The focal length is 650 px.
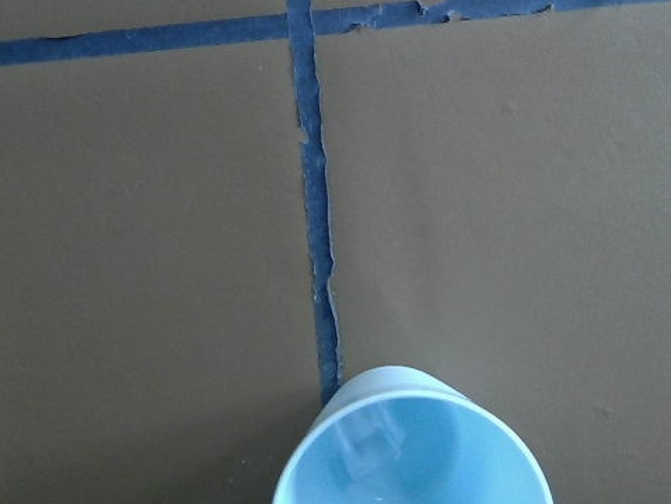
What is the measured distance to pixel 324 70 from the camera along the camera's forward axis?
0.831 ft

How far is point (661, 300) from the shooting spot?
0.256m

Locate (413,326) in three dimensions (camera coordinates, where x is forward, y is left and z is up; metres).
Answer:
(0.258, -0.031, -0.030)

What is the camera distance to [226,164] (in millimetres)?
256

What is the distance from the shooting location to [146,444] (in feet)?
0.864

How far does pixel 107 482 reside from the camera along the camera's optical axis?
0.868 feet

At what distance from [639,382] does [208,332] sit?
6.78 inches

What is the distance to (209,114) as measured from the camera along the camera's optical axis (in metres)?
0.255

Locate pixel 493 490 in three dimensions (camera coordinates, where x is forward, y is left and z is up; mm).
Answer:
(219, -53, -79)

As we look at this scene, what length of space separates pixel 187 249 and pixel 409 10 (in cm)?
13.0

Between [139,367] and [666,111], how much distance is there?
0.232m

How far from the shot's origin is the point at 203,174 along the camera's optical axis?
25.7 centimetres

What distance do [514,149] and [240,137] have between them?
10.9 centimetres

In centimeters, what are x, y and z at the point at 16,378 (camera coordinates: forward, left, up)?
(26.3, 12.8, -5.1)

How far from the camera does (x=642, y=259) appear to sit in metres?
0.255

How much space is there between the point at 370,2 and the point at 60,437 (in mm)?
213

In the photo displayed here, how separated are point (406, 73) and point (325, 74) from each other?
0.032 m

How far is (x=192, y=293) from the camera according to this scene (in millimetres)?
260
